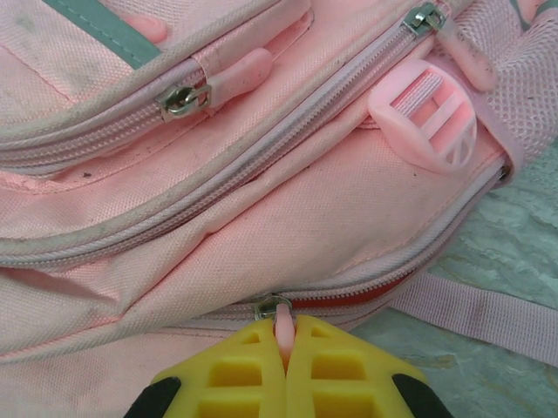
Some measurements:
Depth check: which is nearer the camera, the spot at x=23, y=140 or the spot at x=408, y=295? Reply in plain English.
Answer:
The closer one is the spot at x=23, y=140.
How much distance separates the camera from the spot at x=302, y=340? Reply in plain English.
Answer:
About 78 mm.
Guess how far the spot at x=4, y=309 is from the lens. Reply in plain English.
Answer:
It's roughly 103 mm from the lens.
